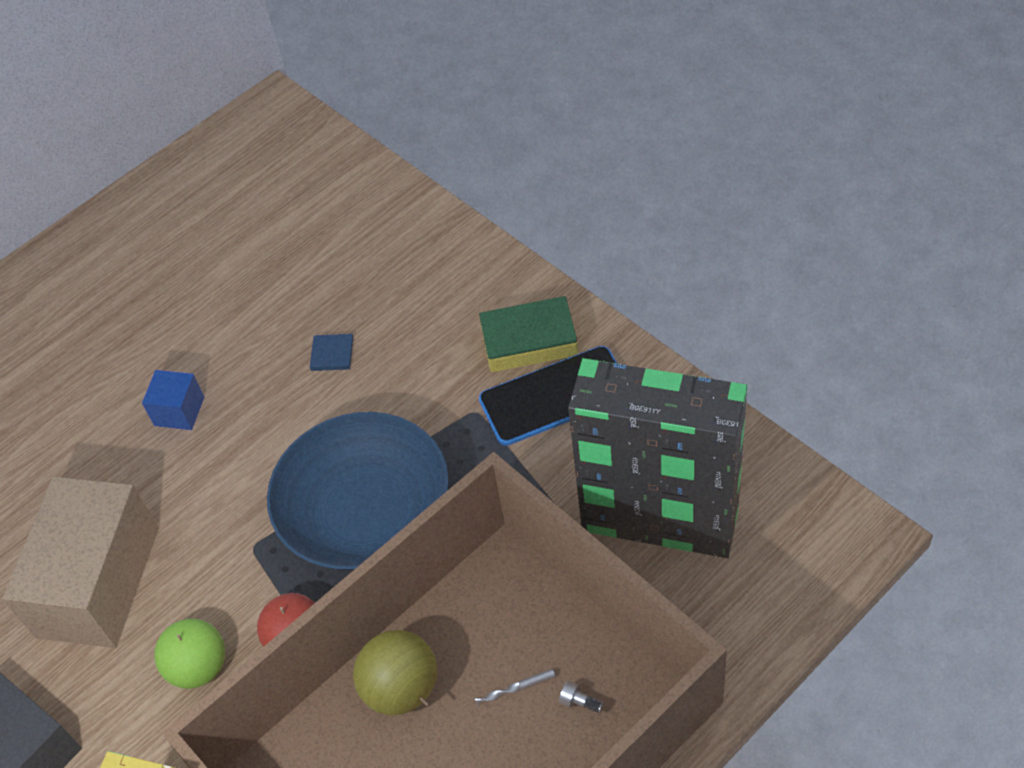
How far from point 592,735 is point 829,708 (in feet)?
2.965

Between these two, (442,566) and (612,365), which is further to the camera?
(442,566)

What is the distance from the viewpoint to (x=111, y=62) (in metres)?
1.698

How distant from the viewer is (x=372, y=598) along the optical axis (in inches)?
52.76

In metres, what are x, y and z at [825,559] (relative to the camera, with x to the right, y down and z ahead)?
(0.313, 0.175, 1.399)

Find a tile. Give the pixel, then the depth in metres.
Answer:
(331,352), 1.601 metres

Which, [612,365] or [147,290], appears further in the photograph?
[147,290]

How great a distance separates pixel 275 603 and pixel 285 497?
0.143 meters

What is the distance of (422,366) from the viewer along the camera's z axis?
1.587m

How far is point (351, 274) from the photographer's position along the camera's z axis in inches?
66.00

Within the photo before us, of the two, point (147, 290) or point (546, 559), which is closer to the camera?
point (546, 559)

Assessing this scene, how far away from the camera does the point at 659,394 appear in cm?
125.9

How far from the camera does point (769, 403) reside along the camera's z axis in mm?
2433

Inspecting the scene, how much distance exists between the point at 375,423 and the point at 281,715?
32.6 cm

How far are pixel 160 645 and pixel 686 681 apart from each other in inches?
20.05

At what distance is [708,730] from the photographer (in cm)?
130.9

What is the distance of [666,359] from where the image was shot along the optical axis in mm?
1560

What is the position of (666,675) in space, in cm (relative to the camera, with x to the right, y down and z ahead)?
(14.8, 27.9, 133.9)
